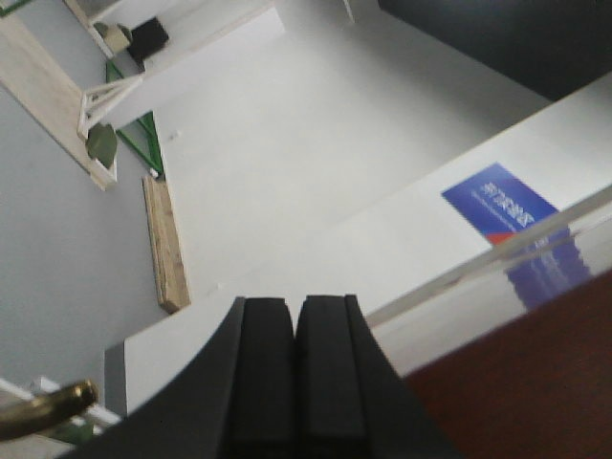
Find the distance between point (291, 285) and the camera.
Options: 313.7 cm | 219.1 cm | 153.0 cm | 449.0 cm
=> 219.1 cm
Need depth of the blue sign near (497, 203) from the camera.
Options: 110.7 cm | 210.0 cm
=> 210.0 cm
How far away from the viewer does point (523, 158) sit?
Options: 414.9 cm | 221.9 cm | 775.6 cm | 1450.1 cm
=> 221.9 cm
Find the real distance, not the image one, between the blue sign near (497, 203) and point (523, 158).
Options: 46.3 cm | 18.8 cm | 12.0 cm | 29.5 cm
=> 29.5 cm
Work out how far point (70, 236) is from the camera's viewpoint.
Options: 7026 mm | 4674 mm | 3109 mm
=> 3109 mm
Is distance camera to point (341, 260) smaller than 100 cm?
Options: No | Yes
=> No
